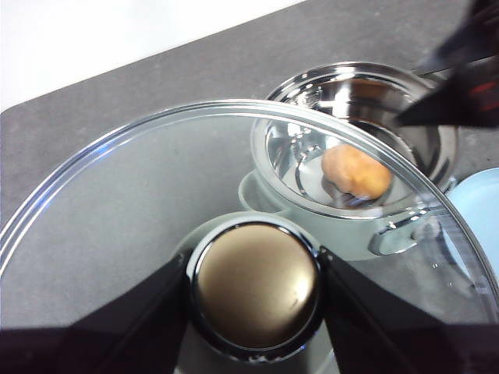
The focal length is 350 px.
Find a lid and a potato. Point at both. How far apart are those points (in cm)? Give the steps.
Lid: pixel (110, 216), depth ~ 56.8 cm
Potato: pixel (355, 173), depth ~ 43.1 cm
Offset in the image plane ~ 36.0 cm
Depth offset = 56.8 - 43.1 = 13.7 cm
Distance = sqrt(offset in the image plane**2 + depth offset**2) = sqrt(36.0**2 + 13.7**2) = 38.5 cm
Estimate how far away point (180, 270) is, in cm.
11.0
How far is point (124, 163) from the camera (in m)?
0.618
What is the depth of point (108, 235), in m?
0.550
